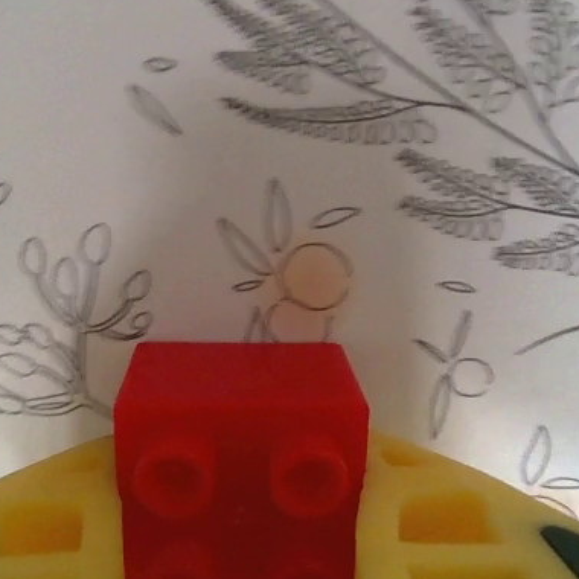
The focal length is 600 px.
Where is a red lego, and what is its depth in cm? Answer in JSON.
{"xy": [243, 436], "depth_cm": 7.3}
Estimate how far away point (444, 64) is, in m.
0.081
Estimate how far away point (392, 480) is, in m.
0.074
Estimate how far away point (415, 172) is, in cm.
8.4
